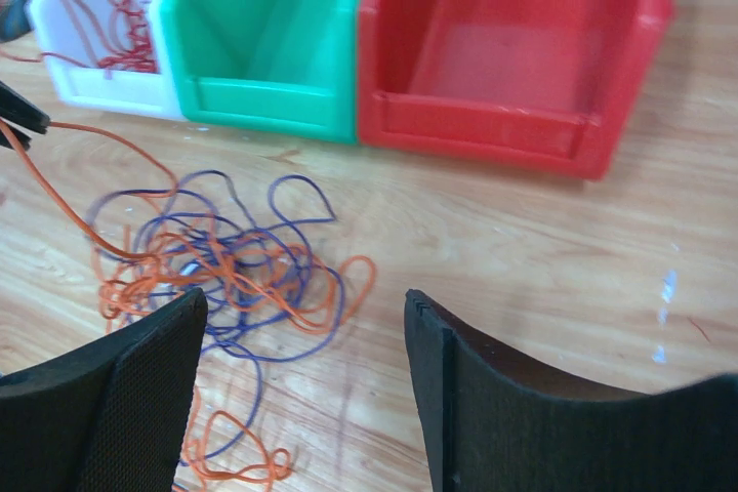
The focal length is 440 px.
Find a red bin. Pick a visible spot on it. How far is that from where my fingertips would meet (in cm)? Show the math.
Where the fingertips would meet: pixel (306, 301), depth ≈ 14.9 cm
Red bin: pixel (501, 79), depth ≈ 25.3 cm
Ahead = object depth - fingertip depth = 25.3 - 14.9 = 10.4 cm
Right of the fingertips ≈ 10.8 cm
Down from the fingertips ≈ -11.4 cm
Total distance = sqrt(ahead^2 + right^2 + down^2) = sqrt(10.4^2 + 10.8^2 + (-11.4)^2) = 18.8 cm
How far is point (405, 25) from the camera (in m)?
0.24
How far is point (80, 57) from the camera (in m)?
0.32
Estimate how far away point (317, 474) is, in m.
0.22
